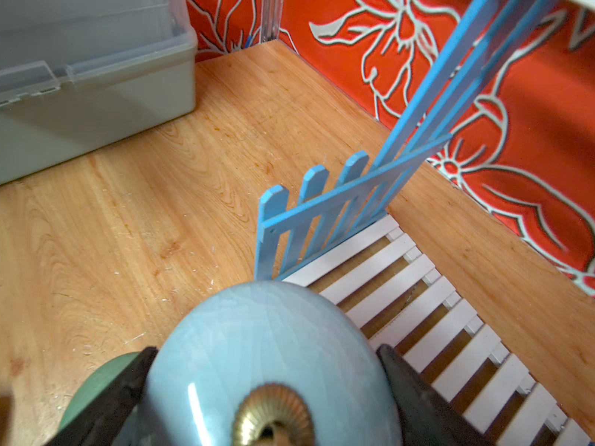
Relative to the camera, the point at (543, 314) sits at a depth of 36.1 centimeters.
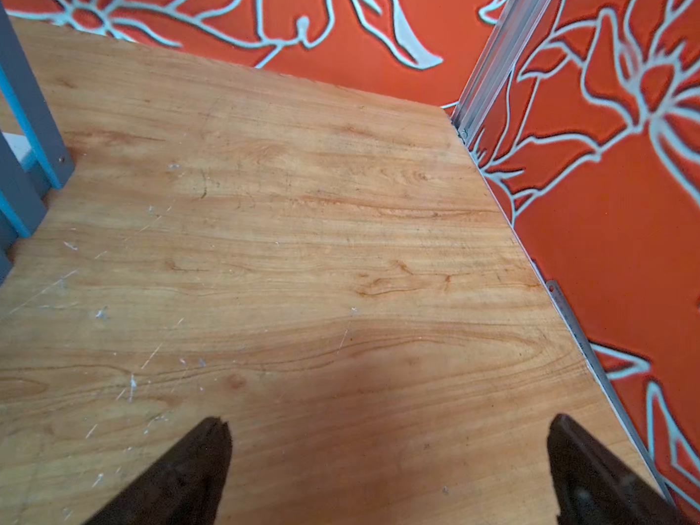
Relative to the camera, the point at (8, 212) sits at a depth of 19.9 centimeters.
